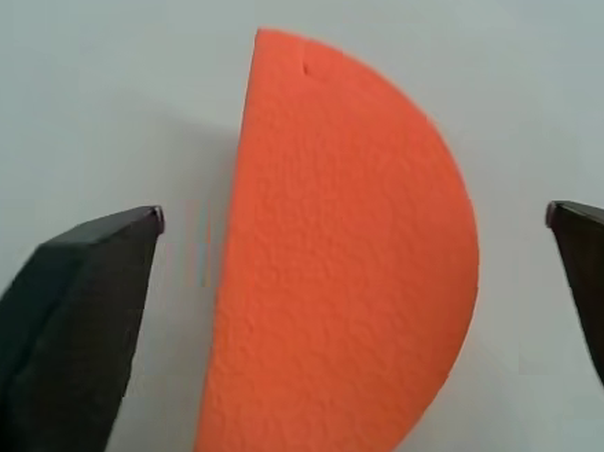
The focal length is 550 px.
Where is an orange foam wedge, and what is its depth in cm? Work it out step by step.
Pixel: (339, 300)
Edges: (223, 267), (473, 304)
Size in the image = sqrt((473 - 223)**2 + (304 - 267)**2) = 253 px
Real size ~ 4.6 cm
Distance = focal length * real size / size in the image = 550 * 4.6 / 253 = 10.0 cm
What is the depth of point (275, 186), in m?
0.102
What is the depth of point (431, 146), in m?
0.113
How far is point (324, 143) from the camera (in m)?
0.109
